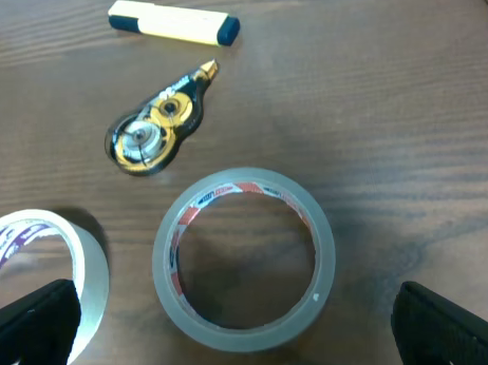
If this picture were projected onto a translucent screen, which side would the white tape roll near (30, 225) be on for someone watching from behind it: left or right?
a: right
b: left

a

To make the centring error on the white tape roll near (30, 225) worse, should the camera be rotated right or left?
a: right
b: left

a

